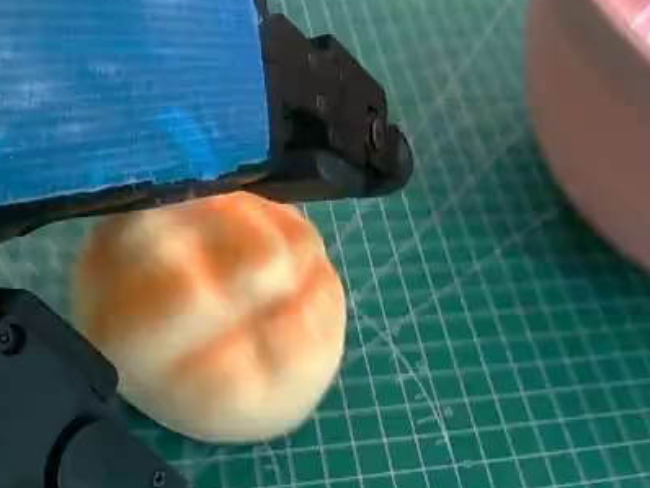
Input: Which one is less deep in the scene, point (474, 139) or point (536, 320)? Tell me briefly.
Output: Looks like point (536, 320).
Input: Point (538, 275) and point (629, 70): which one is nearer to the camera? Tell me briefly.
Output: Point (629, 70) is nearer.
Input: i need the depth for point (629, 226)
I need it in metres. Tell me briefly.
Output: Somewhere near 0.201m.
Input: How far does point (382, 283) lie from the point of view of this shot, in metres? Tell me briefly.
Output: It's about 0.222m away.
Input: Find the distance between point (458, 294) and the camera. I need it in metres. Tell me briefly.
Output: Depth: 0.225m.
